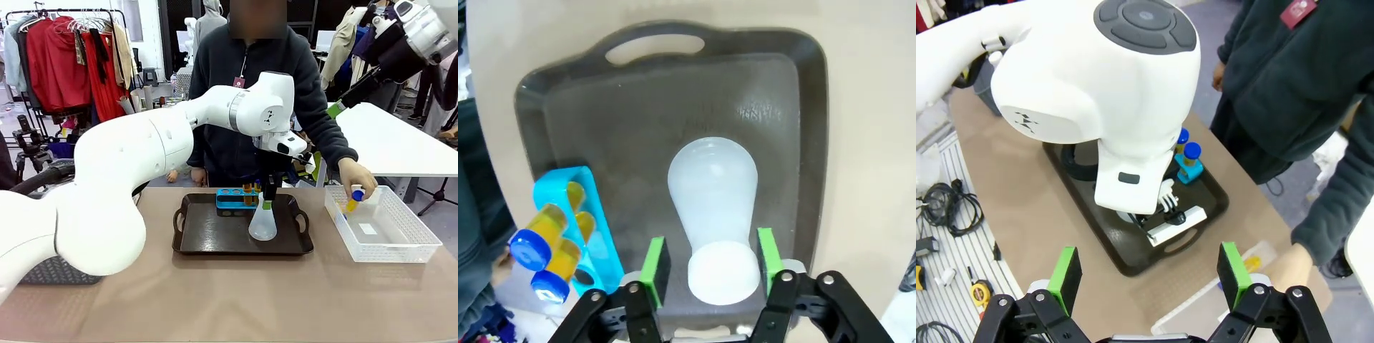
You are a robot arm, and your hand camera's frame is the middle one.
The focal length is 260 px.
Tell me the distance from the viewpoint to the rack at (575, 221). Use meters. 0.215m
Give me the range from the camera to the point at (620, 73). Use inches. 8.5in
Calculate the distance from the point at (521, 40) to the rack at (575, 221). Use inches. 7.8in
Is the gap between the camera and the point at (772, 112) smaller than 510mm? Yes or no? Yes
